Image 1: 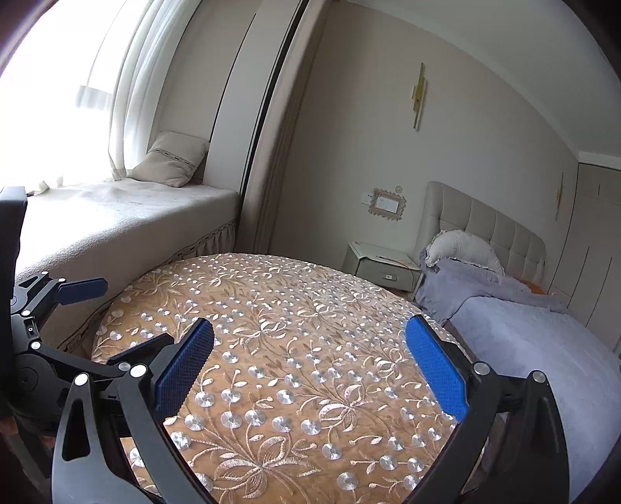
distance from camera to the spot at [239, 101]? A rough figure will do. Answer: Depth: 1.1m.
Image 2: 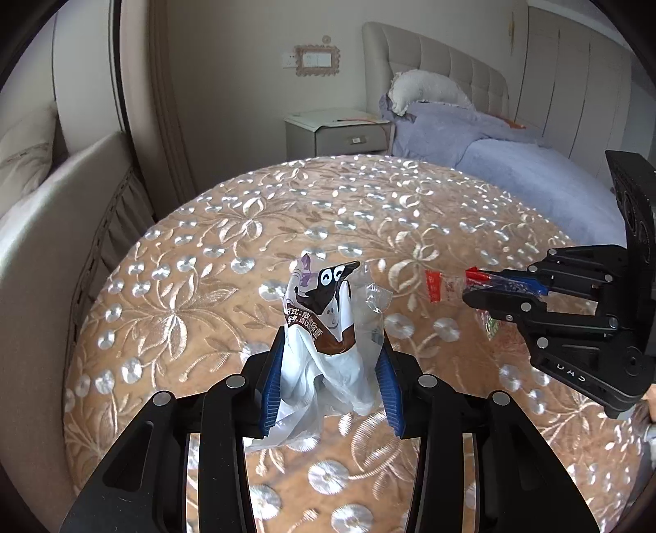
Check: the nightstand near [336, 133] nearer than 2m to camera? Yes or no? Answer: yes
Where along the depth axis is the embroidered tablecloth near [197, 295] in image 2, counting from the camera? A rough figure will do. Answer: It's roughly 0.2m from the lens.
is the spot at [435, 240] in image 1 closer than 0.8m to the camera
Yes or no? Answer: no
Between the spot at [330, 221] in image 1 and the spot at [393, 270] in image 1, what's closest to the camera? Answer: The closer one is the spot at [393, 270] in image 1.
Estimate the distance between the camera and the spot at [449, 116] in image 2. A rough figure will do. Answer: Roughly 1.0m.
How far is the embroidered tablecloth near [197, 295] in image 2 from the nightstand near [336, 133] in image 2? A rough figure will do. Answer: It's about 1.1m.
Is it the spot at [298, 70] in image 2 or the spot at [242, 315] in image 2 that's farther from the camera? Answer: The spot at [298, 70] in image 2 is farther.
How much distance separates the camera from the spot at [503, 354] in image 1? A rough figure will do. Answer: Roughly 0.7m from the viewpoint.
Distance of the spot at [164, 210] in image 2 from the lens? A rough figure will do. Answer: Looks like 0.7m.
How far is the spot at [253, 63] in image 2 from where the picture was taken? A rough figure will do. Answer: 0.9m.
